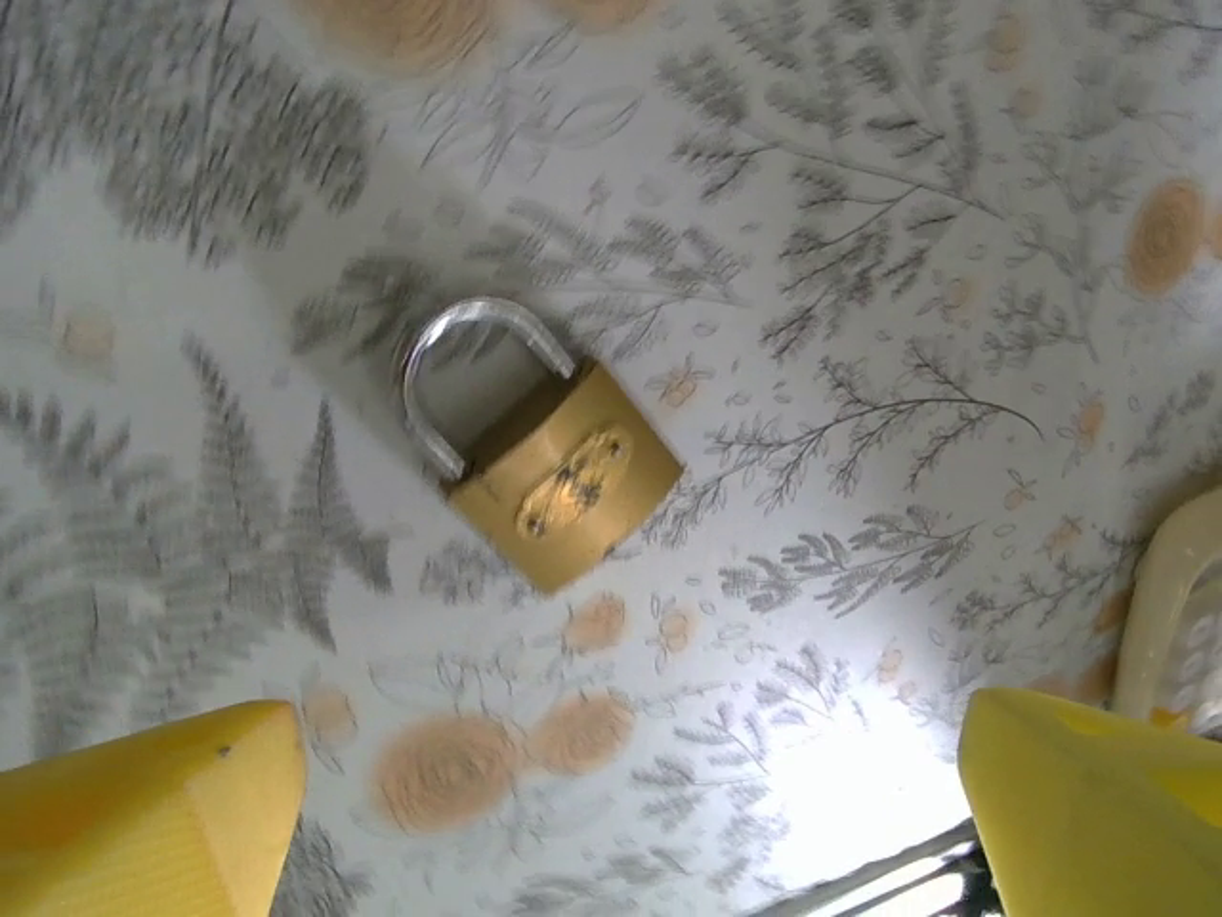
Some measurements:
[request] With y growing downward, would a filter keeping objects whose y is greater than the y of the silver shackle keep the brass padlock?
[reply] yes
[request] In OpenGL-style texture coordinates with v = 0 at the bottom of the image, which has the smaller v, the silver shackle or the brass padlock?
[reply] the brass padlock
